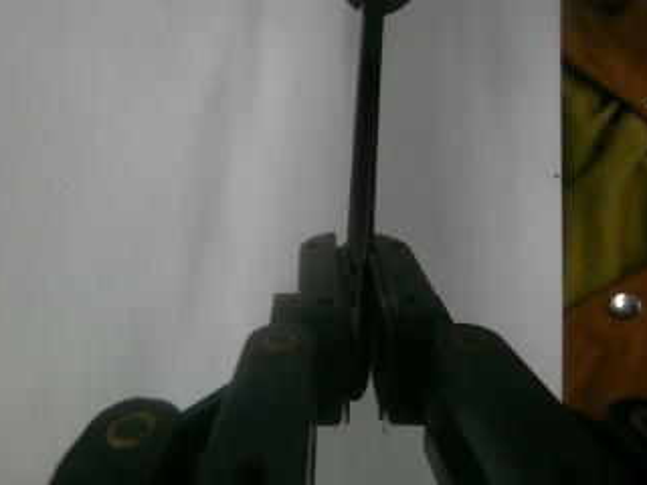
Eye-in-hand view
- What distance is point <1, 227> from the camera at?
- It's 14.5cm away.
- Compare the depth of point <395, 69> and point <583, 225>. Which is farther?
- Looks like point <583, 225>.
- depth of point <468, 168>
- Maybe 18.5cm.
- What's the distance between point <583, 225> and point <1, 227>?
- Best guess: 27.5cm.
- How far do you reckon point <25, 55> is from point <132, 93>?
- About 4.0cm apart.
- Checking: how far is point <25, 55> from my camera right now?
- Maybe 15.6cm.
